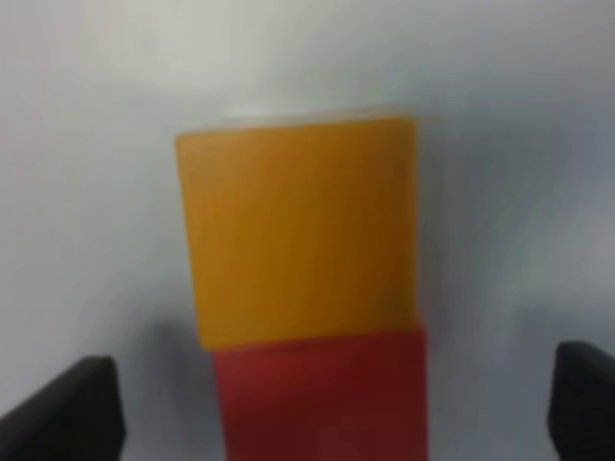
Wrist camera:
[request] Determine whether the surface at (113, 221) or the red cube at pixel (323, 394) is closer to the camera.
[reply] The red cube at pixel (323, 394).
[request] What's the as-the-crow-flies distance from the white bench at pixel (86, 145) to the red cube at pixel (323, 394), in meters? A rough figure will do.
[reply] Approx. 0.08 metres.
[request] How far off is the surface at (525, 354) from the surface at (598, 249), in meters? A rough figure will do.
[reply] Approx. 0.03 metres.
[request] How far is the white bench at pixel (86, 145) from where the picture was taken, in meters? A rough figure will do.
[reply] Approx. 0.13 metres.
